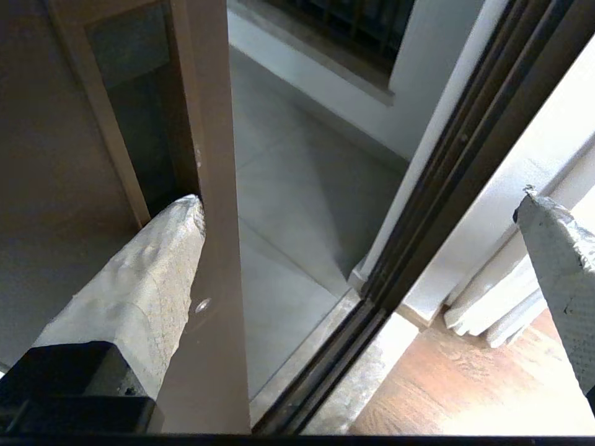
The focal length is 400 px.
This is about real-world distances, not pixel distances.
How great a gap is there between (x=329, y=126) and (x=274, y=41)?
369mm

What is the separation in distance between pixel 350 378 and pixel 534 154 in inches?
28.47

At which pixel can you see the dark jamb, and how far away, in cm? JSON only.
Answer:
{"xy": [450, 161], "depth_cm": 70.6}

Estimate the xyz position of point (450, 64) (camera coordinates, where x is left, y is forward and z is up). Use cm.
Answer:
(-44.3, 113.7, 45.9)

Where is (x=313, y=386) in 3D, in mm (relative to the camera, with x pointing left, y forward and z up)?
(-44, 1050, -431)

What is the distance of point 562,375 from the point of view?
1.104 meters

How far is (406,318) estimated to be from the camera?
3.758 ft

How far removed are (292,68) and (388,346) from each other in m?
1.064

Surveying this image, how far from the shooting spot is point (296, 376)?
42.75 inches

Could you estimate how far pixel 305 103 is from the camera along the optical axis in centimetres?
159.9

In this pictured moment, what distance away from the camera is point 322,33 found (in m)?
1.428

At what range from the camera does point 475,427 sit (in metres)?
1.016

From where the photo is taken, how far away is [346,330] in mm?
1142

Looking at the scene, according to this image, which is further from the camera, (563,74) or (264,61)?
(264,61)

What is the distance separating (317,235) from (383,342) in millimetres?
401

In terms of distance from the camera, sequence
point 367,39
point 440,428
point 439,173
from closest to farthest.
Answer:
point 439,173 → point 440,428 → point 367,39

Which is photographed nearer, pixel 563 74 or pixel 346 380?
pixel 563 74

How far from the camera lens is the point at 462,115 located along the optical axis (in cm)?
65.0
